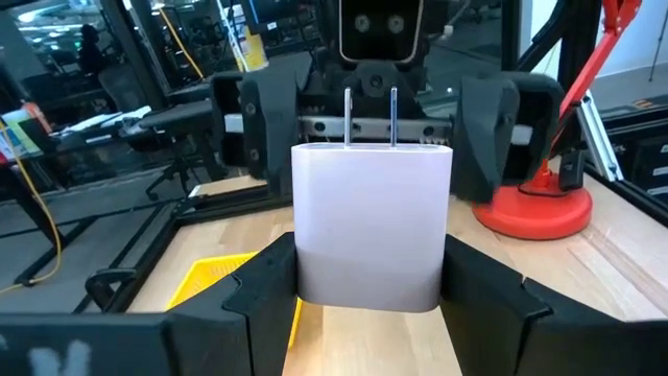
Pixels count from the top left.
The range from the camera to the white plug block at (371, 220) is 0.089 meters.
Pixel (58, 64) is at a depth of 2.837 meters.
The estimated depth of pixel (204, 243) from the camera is 0.578 meters.
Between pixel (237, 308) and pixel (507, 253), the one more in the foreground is pixel (237, 308).
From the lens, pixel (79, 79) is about 2.886 meters away.
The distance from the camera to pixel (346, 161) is 0.087 meters.
